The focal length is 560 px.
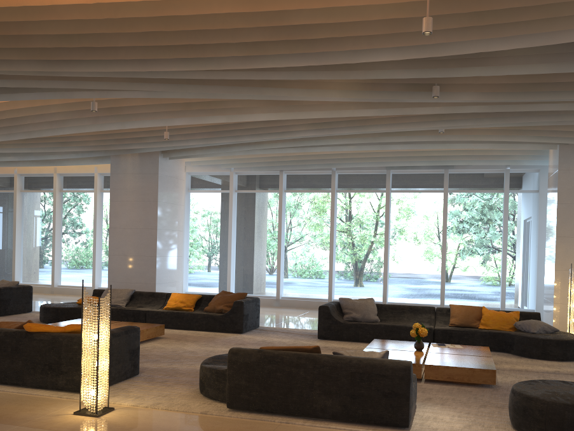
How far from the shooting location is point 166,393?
564 cm

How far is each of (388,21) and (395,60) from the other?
0.42 meters

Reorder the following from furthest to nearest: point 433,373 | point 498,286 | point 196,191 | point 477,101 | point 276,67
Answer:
1. point 196,191
2. point 498,286
3. point 477,101
4. point 276,67
5. point 433,373

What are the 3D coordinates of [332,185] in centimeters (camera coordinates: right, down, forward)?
(114, -75, 1424)

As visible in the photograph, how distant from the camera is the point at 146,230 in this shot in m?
12.9

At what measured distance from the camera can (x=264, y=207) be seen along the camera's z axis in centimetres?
1497

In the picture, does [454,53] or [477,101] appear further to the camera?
[477,101]

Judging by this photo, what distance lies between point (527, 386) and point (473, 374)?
1.42 meters

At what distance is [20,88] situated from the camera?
8.14m

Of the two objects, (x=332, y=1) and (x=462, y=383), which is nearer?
(x=332, y=1)

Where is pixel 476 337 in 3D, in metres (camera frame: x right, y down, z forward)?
(2.93, 1.88, 8.53)

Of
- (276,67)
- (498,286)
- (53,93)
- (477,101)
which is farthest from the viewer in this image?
(498,286)

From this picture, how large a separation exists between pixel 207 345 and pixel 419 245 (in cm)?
700

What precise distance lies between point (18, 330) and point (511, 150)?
10198 millimetres

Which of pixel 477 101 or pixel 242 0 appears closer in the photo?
pixel 242 0

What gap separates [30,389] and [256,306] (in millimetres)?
4997

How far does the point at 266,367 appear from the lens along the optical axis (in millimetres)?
4979

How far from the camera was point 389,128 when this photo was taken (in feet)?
30.5

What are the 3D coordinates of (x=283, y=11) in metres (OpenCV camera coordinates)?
(-0.03, -2.03, 5.80)

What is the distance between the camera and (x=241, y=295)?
10347 mm

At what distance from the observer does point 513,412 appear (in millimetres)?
4649

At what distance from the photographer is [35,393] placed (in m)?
5.57

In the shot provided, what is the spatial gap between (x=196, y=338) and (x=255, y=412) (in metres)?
4.24
